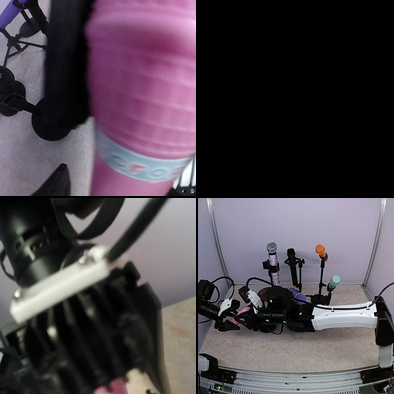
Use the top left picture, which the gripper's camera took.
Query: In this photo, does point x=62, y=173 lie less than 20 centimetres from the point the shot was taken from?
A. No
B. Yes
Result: B.
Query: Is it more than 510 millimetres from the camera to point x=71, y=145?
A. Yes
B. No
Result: B.
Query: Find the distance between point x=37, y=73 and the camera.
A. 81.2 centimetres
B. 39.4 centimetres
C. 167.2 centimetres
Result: B.
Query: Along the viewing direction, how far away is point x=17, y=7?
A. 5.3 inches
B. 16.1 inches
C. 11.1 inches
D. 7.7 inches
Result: D.
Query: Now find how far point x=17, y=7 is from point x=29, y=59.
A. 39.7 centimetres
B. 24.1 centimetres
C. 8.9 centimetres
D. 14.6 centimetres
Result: B.
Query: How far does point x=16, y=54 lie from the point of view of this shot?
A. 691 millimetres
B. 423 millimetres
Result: B.
